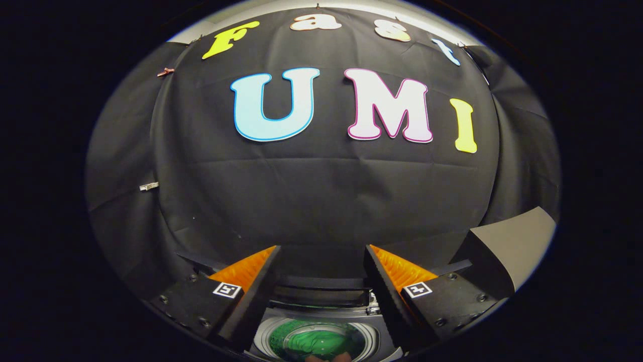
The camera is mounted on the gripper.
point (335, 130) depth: 0.500 m
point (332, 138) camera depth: 0.506 m
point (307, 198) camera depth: 0.555 m
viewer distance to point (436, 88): 0.452 m
